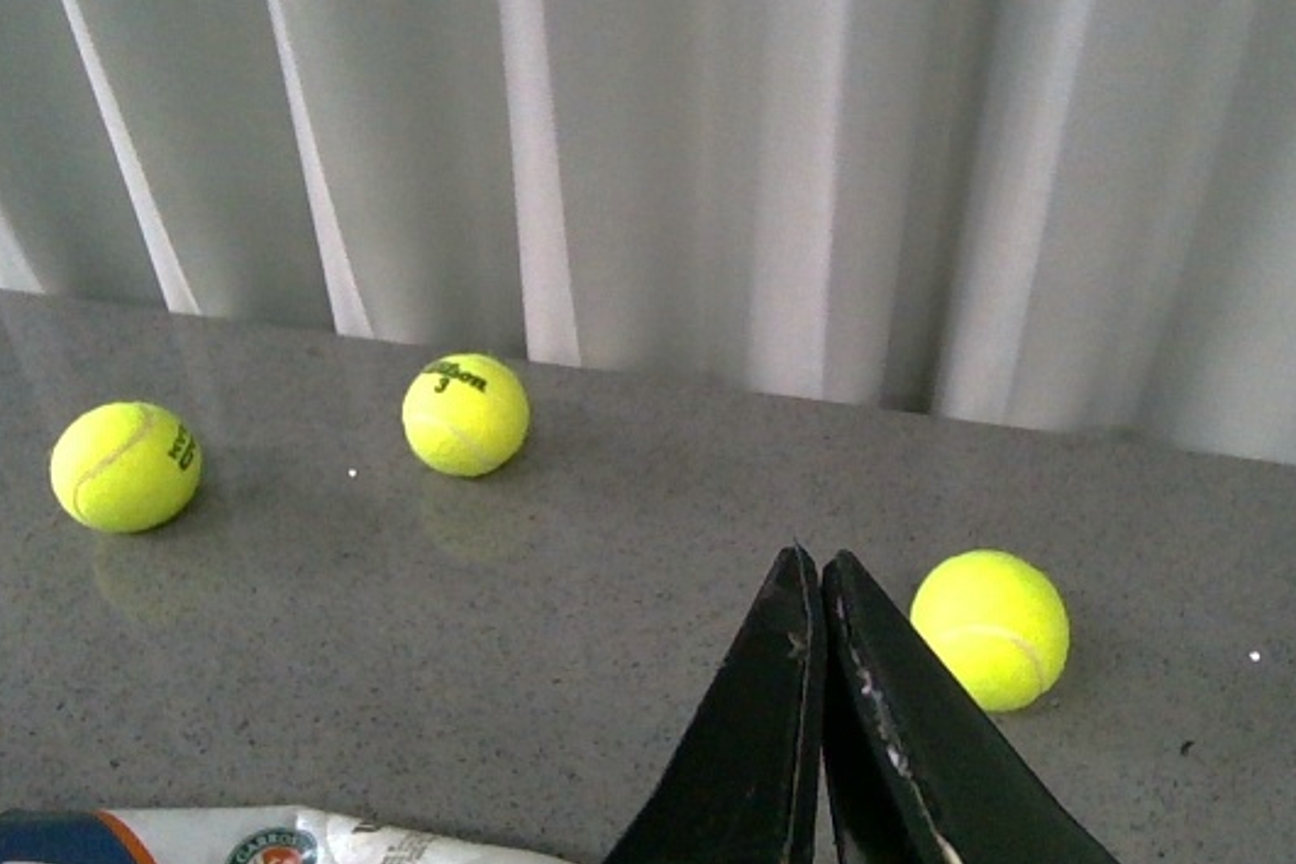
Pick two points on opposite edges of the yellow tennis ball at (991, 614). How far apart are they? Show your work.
Real size ~ 6.6 cm
Opposite edges: (947, 561), (1050, 687)
Size in pixels = sqrt((1050 - 947)**2 + (687 - 561)**2) = 163 px
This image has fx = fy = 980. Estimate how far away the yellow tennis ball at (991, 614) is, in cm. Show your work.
Distance = focal length * real size / size in pixels = 980 * 6.6 / 163 = 39.7 cm
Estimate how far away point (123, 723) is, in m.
0.414
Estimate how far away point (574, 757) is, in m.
0.408
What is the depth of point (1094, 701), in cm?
43.8
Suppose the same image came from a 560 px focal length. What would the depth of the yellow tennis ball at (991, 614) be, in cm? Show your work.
Distance = focal length * real size / size in pixels = 560 * 6.6 / 163 = 22.7 cm
